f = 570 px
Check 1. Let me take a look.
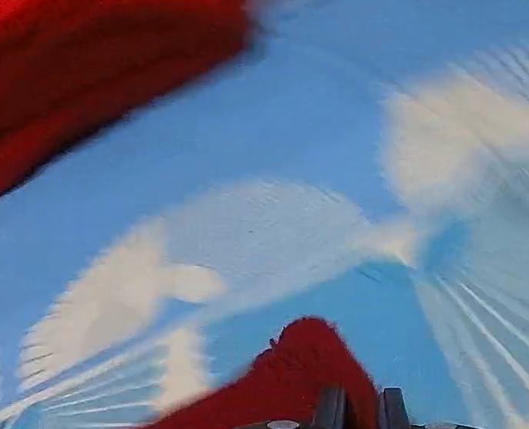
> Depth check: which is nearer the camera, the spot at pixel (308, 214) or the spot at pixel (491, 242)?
Closer: the spot at pixel (491, 242)
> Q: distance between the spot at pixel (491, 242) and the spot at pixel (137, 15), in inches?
It's about 20.9 inches.
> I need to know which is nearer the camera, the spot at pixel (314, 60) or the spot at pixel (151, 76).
Going with the spot at pixel (314, 60).
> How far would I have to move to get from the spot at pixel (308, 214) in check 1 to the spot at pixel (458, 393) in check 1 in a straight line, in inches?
They're about 7.3 inches apart.
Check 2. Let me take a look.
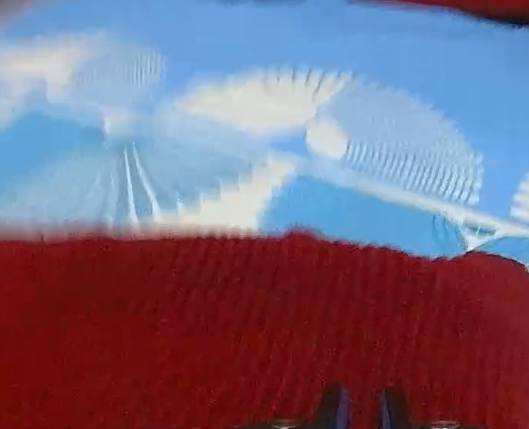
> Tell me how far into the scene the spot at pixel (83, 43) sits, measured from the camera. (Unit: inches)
Around 25.7 inches.
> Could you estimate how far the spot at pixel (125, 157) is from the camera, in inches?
17.0 inches.
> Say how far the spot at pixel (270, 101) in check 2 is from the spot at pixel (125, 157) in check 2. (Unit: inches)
They're about 5.4 inches apart.
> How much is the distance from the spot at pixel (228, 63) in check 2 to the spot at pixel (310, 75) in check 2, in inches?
Best guess: 3.6 inches.
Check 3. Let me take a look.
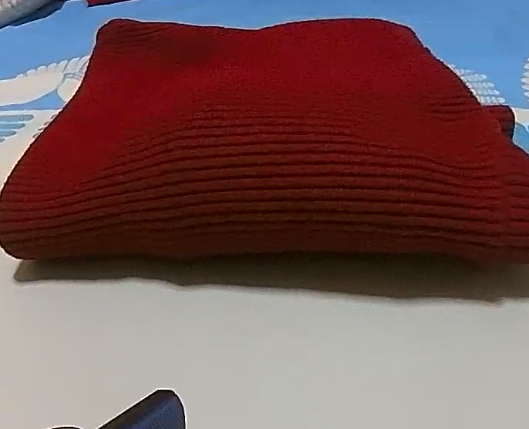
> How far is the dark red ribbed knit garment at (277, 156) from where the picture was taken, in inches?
11.4 inches, roughly.
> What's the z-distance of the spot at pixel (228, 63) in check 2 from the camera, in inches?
The spot at pixel (228, 63) in check 2 sits about 22.4 inches away.
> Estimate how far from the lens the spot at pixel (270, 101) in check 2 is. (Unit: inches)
It's 19.3 inches away.
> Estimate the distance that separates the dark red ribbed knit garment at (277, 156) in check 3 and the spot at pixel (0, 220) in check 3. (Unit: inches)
Roughly 6.9 inches.
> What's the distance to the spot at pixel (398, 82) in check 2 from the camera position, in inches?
Approximately 20.3 inches.
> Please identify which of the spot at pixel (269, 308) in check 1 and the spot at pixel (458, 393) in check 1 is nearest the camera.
The spot at pixel (458, 393) in check 1 sits closer.
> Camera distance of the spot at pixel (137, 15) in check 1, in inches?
I'd say 26.2 inches.
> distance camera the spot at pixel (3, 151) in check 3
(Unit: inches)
Around 19.3 inches.
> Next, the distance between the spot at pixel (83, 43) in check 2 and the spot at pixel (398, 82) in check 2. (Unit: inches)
approx 14.9 inches
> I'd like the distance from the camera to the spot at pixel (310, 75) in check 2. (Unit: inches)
Estimated at 20.9 inches.
